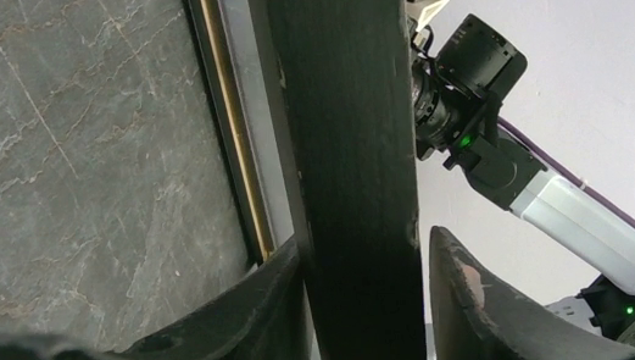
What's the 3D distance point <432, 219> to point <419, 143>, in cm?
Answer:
That's roughly 39.4 cm.
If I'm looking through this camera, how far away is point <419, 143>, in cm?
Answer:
Depth: 48.3 cm.
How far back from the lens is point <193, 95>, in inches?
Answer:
That's 14.8 in.
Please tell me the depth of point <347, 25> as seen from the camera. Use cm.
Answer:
Close to 8.1 cm.
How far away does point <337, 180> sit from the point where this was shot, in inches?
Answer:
3.6 in from the camera.
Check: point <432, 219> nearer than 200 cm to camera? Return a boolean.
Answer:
True
